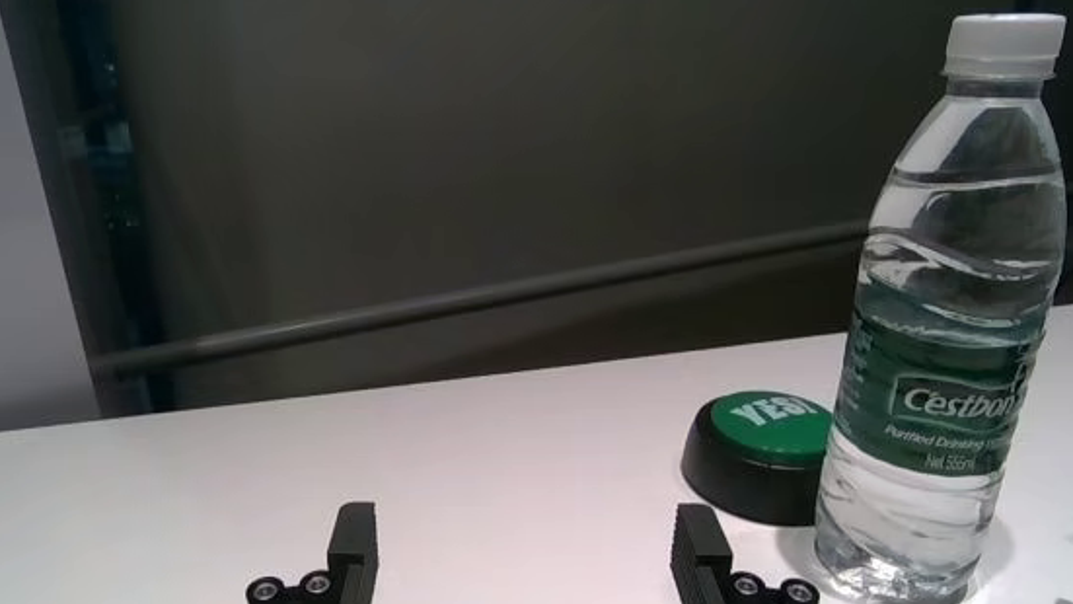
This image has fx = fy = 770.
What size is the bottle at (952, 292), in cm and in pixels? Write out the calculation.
True span ≈ 22.4 cm
Edges: (871, 600), (1027, 15)
Apparent span = √((1027 − 871)² + (600 − 15)²) = 605 px
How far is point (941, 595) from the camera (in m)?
0.313
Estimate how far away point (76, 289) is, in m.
0.512
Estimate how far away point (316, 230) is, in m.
0.913
